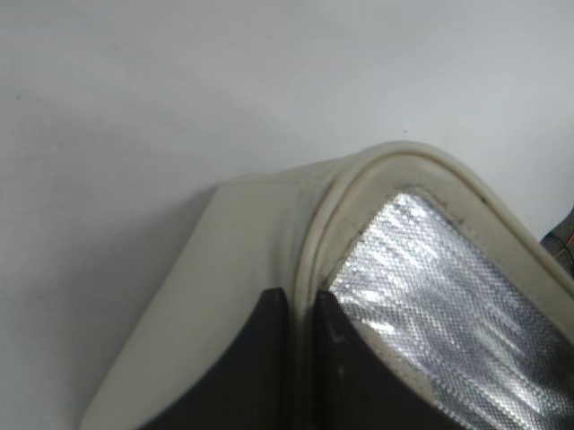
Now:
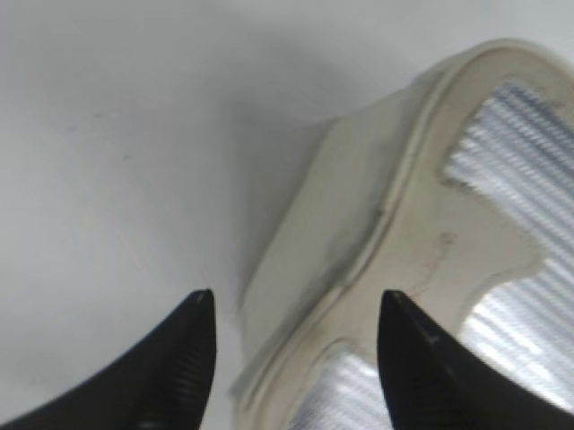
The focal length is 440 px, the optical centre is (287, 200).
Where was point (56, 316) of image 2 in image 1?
out of view
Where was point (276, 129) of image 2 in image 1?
[156, 210]
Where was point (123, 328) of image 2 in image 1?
out of view
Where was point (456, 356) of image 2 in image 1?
on the gripper
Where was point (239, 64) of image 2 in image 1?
[101, 136]
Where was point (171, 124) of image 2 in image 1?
[12, 219]
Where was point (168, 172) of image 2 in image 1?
[11, 281]
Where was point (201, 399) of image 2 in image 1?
on the gripper
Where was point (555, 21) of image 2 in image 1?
[440, 73]
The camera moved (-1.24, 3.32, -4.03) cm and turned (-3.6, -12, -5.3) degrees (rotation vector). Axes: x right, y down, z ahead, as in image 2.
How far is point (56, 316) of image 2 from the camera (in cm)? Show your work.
In image 1: out of view, so can't triangulate
Estimated depth ≈ 28.0 cm
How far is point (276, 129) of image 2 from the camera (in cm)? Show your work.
In image 1: (156, 210)
Lens distortion: small
Without the rotation = (156, 210) rotated by (3.6, 12, 5.3) degrees = (252, 175)
Disparity in y = 175 - 129 = 46 px
Pixels from centre = 175 - 200 = -25 px
Depth = (focal length · move down - pixels from centre · move ahead) / disparity = (440 · 3.32 - (-25) · (-4.03)) / 46 = (1460.8 - 100.75) / 46 = 1360.05 / 46 = 29.6 cm
